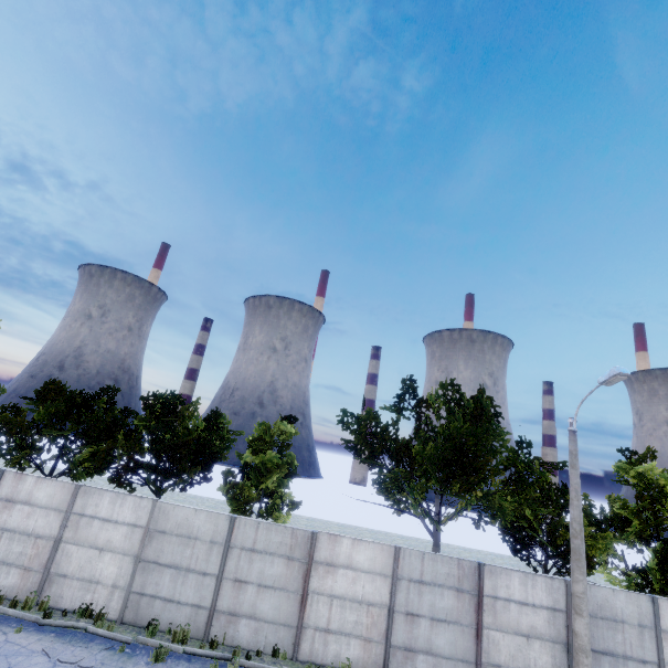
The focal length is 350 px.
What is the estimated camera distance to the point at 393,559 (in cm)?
1212

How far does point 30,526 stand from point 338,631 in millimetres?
11175

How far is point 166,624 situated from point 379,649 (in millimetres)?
6952

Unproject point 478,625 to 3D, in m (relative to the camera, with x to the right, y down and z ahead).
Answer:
(4.72, 9.63, 11.54)

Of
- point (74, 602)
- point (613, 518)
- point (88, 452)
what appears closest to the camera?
point (74, 602)

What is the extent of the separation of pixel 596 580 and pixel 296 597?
3418 centimetres

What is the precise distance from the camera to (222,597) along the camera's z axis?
11.5m

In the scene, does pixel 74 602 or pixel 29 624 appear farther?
pixel 74 602

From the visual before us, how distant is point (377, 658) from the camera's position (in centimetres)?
1121

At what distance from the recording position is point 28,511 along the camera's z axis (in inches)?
482

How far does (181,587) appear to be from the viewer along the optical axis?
11.6 metres

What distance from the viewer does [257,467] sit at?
17148 millimetres

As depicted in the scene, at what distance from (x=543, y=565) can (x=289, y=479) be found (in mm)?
13431

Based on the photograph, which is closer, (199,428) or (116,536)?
(116,536)

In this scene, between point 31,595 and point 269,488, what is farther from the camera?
point 269,488

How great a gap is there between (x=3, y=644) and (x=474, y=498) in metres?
16.2

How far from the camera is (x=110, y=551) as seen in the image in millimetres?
11925

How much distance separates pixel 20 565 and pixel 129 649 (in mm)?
5117

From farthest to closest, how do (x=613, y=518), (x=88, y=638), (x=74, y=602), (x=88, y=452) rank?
(x=88, y=452) → (x=613, y=518) → (x=74, y=602) → (x=88, y=638)

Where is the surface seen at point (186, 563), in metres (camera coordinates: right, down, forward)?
(-5.03, 7.89, 11.81)

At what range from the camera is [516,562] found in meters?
32.5

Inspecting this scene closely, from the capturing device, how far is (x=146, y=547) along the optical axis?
11.9 meters

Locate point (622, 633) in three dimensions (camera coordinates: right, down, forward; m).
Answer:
(9.43, 9.91, 11.65)
